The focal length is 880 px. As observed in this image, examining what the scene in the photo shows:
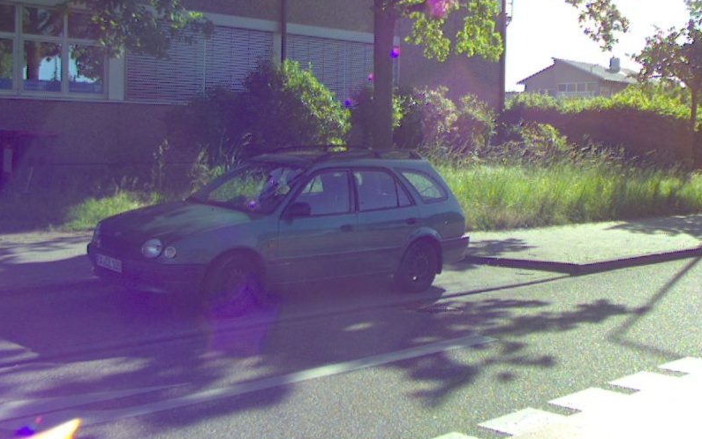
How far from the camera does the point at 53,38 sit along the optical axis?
20222 millimetres

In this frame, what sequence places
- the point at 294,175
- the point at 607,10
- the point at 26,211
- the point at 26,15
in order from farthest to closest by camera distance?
the point at 26,15 > the point at 607,10 > the point at 26,211 > the point at 294,175

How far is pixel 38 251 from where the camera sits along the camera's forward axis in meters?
10.0

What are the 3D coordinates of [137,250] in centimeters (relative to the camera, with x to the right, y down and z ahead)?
(-186, 25, 758)

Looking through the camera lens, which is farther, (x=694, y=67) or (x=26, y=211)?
(x=694, y=67)

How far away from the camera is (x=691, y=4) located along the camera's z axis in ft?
81.0

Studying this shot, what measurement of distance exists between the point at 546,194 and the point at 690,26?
11.2 metres

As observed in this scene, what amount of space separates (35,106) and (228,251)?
554 inches

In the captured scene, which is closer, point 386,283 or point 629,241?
point 386,283

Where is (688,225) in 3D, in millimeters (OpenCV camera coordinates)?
(5954, 75, 16074)

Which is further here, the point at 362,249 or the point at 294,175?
the point at 294,175

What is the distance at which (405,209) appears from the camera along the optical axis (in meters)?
9.21

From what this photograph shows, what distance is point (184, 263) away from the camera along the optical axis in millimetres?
7359

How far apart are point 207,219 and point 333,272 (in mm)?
1471

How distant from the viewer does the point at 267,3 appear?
2447cm

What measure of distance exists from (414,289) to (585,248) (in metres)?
4.05

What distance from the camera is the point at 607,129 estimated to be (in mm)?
29115

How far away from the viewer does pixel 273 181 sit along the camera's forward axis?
29.3 ft

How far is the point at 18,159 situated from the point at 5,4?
753cm

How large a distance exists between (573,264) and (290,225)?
473 centimetres

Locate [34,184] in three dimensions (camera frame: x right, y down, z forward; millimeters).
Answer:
(-5115, -545, 13850)

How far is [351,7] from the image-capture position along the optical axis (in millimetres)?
26699

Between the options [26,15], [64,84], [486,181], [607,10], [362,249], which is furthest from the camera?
[26,15]
